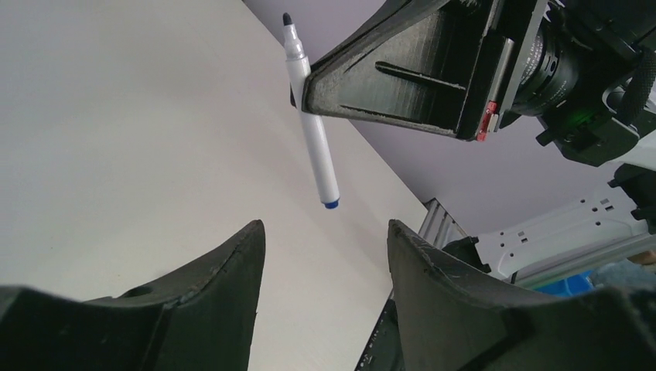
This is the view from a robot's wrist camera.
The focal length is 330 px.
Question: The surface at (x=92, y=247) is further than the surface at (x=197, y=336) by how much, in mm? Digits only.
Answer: 256

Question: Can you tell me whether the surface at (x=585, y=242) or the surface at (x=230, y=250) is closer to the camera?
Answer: surface at (x=230, y=250)

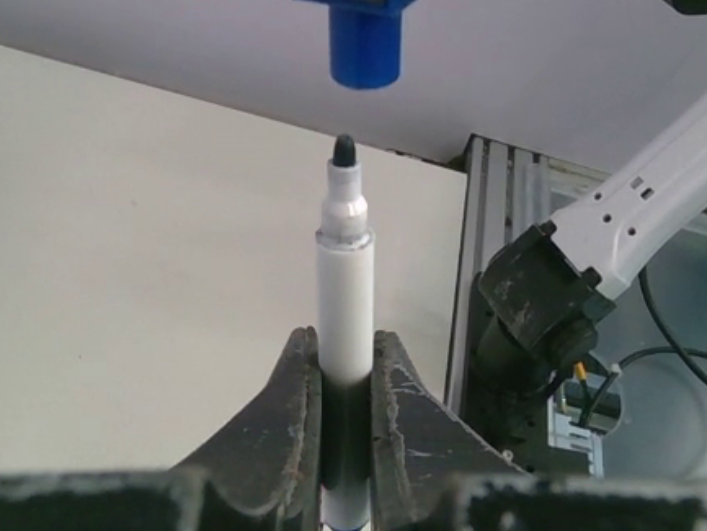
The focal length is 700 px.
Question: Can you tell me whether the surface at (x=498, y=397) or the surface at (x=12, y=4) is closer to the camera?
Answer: surface at (x=498, y=397)

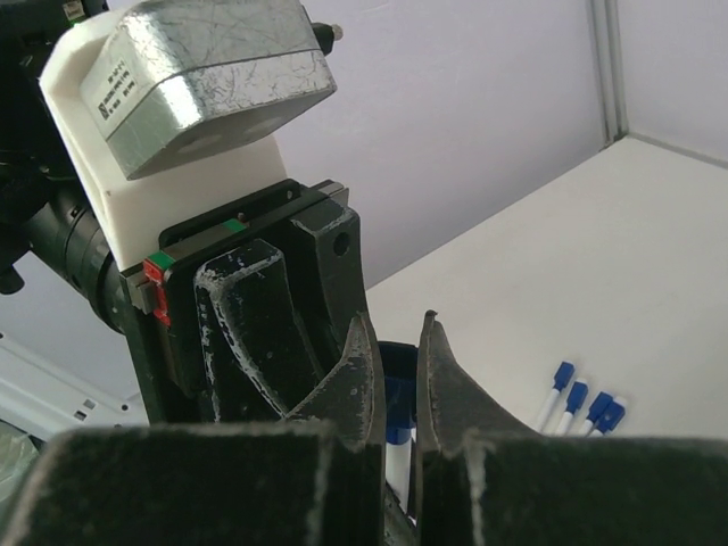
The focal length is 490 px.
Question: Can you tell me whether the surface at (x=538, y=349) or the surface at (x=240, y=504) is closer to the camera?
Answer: surface at (x=240, y=504)

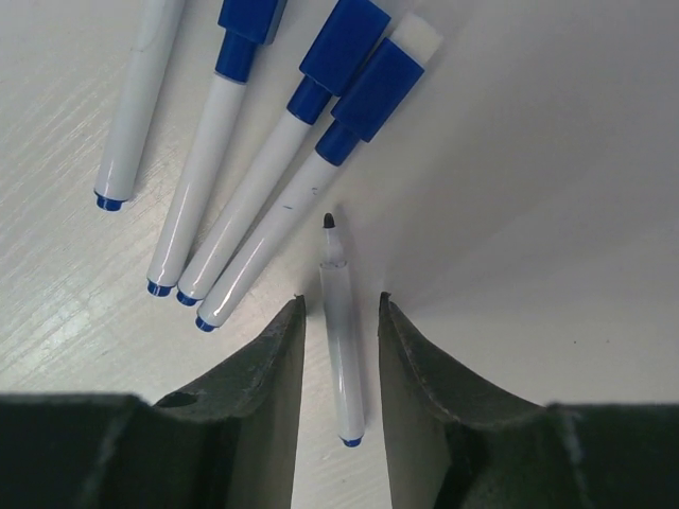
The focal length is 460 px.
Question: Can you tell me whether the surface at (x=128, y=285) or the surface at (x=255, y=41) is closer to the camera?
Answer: surface at (x=255, y=41)

